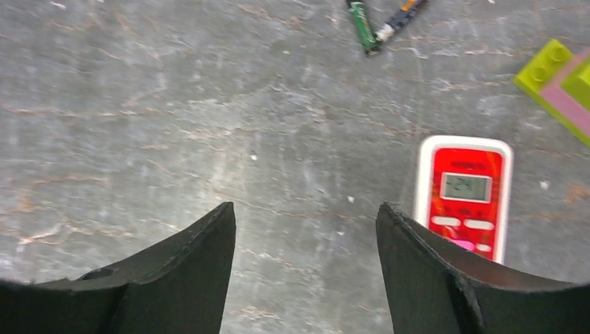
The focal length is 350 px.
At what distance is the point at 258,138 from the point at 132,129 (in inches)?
3.71

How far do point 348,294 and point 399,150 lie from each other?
0.337ft

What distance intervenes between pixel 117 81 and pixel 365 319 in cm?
24.3

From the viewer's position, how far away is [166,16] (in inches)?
10.01

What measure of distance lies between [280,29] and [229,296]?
189 millimetres

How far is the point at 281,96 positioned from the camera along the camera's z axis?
0.24 m

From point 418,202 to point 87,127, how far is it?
0.24m

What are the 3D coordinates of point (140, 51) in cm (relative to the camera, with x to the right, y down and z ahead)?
(-11.2, -8.4, 25.7)

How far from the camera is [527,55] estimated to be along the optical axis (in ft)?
0.71

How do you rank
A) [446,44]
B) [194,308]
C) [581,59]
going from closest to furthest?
[194,308], [581,59], [446,44]

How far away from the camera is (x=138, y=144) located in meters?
0.26

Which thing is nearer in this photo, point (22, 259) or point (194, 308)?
point (194, 308)

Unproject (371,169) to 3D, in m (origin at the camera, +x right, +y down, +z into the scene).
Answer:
(0.051, 0.002, 0.230)

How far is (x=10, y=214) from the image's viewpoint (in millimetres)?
271

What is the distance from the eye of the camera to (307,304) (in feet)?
0.77

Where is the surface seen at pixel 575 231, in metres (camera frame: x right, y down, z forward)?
(0.177, 0.041, 0.209)

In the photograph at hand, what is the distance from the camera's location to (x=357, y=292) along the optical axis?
230 millimetres

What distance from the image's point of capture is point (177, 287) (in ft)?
0.27

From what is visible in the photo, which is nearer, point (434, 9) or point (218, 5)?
point (434, 9)

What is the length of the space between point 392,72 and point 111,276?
0.20 metres

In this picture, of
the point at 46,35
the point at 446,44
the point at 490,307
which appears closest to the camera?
the point at 490,307

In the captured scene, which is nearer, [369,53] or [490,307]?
[490,307]

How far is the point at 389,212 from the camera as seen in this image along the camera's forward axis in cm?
12.7
